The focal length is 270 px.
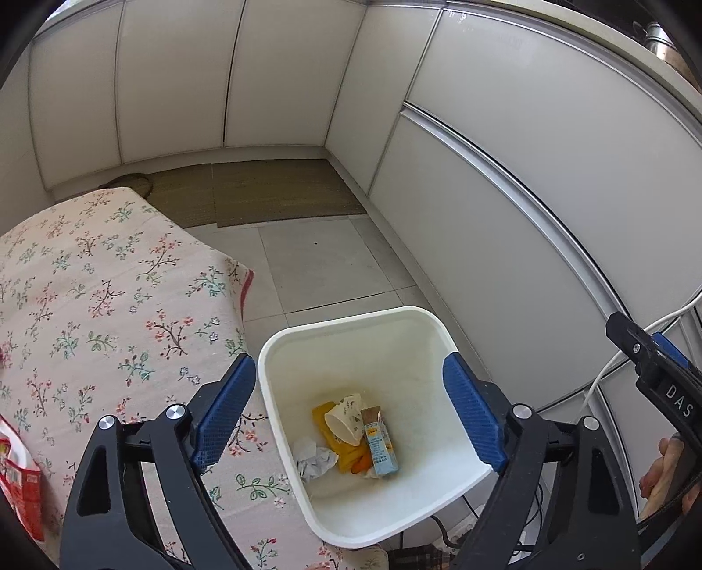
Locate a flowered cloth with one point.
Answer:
(96, 307)

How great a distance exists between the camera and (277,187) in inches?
33.97

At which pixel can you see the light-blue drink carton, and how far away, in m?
(380, 447), 0.385 m

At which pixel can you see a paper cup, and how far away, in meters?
(345, 418), 0.419 meters

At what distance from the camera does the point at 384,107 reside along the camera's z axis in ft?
2.078

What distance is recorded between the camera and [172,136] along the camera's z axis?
2.181 feet

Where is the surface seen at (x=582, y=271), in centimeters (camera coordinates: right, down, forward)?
(35.8, -2.4, 30.5)

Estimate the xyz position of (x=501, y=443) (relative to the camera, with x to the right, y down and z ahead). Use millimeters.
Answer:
(43, 45, 59)

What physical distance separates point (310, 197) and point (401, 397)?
2.302ft

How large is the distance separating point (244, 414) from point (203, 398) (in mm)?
151

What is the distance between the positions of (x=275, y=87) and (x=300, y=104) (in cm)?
12.2

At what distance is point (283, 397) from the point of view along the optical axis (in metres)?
0.368

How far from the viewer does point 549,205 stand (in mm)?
338

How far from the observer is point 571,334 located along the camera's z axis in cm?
33.2

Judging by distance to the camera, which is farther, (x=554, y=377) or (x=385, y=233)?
(x=385, y=233)

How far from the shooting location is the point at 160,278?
25.5 centimetres

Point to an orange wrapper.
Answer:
[338,447]

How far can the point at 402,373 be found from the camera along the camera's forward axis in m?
0.388

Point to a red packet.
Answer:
[19, 478]

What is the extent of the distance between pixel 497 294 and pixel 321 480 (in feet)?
1.523

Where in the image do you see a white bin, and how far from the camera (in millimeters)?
(420, 316), 327 millimeters

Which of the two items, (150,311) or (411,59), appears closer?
(150,311)

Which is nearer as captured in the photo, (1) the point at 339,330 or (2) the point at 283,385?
(1) the point at 339,330
